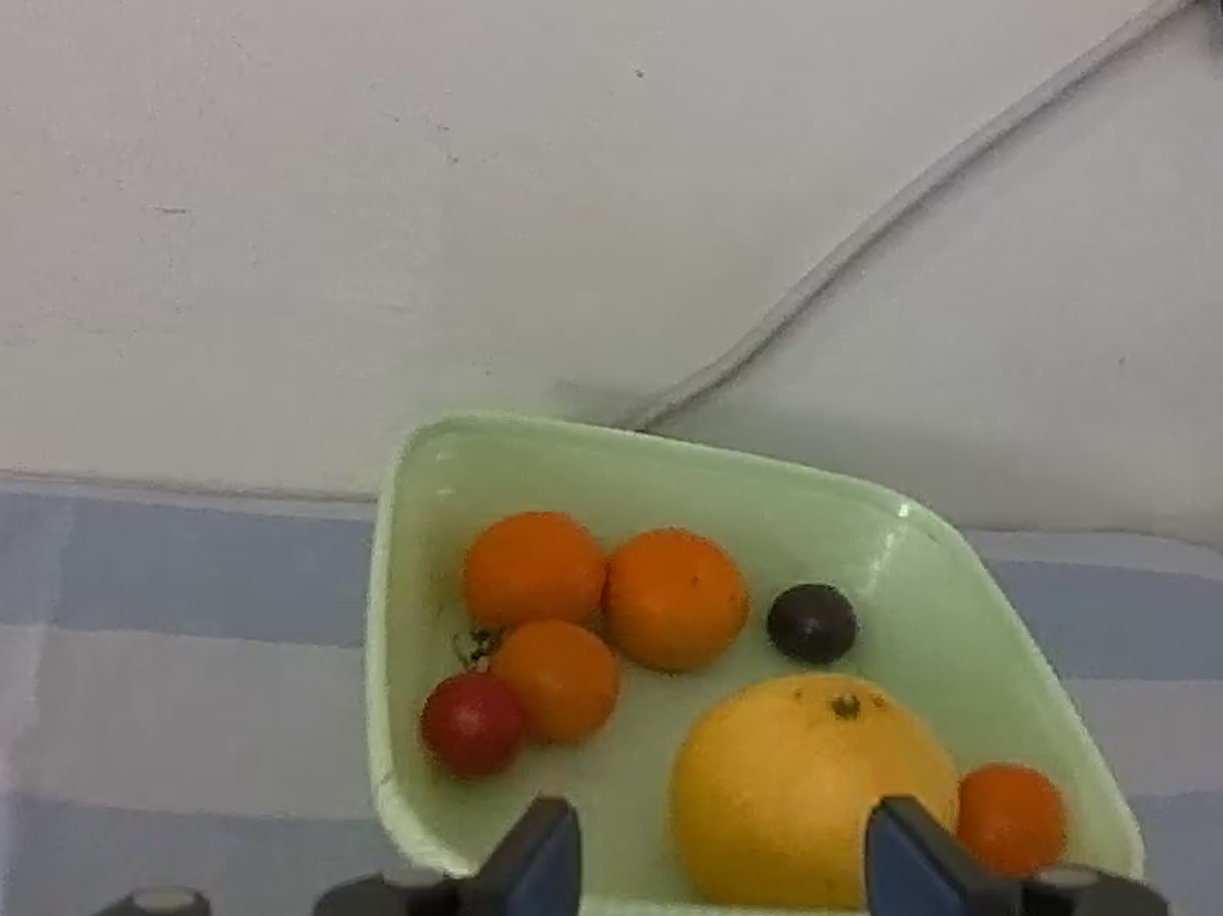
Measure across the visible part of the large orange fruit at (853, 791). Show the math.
Real span ≈ 6.3 cm
Edge pixels: (672, 791), (957, 791)
Apparent span = 957 - 672 = 285 px
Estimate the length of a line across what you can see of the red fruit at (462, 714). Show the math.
Real span ≈ 2.4 cm
Edge pixels: (436, 688), (510, 761)
Apparent span = sqrt((510 - 436)^2 + (761 - 688)^2) = 104 px
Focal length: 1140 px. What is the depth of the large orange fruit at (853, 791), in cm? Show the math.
Depth = focal length * real span / apparent span = 1140 * 6.3 / 285 = 25.2 cm
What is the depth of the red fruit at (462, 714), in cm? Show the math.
Depth = focal length * real span / apparent span = 1140 * 2.4 / 104 = 26.3 cm
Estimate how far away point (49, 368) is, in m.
0.279
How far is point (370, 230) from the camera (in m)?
0.293
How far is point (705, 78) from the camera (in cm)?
29.7
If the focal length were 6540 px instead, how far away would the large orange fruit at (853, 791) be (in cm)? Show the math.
Depth = focal length * real span / apparent span = 6540 * 6.3 / 285 = 144.6 cm
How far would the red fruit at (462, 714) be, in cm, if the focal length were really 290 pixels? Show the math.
Depth = focal length * real span / apparent span = 290 * 2.4 / 104 = 6.7 cm
